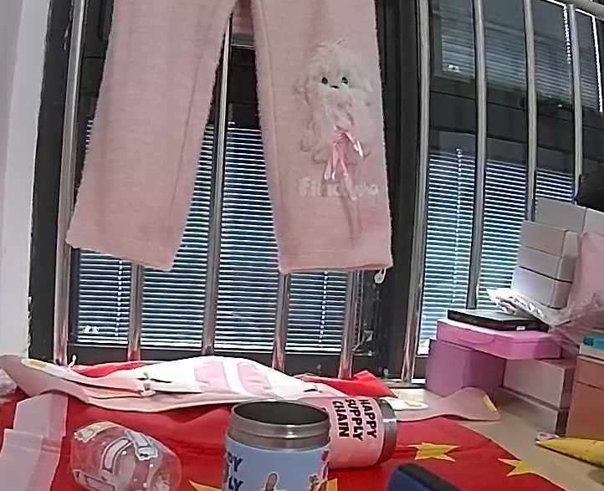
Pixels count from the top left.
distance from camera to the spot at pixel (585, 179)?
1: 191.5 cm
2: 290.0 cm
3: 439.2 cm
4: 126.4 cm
4
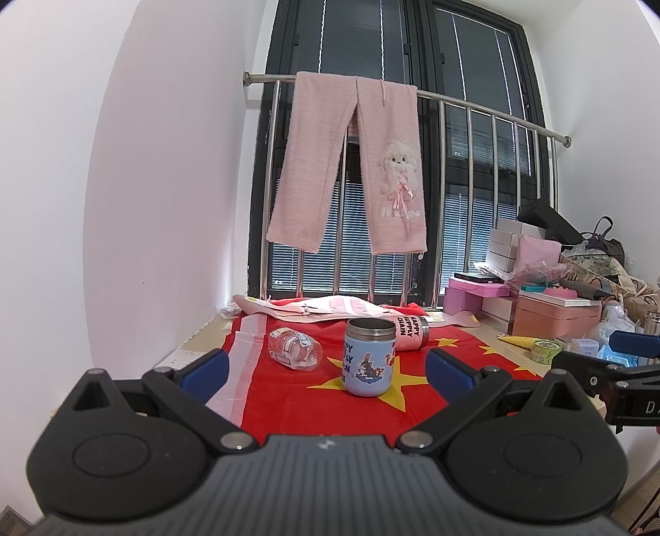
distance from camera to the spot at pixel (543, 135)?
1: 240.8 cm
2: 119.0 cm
2
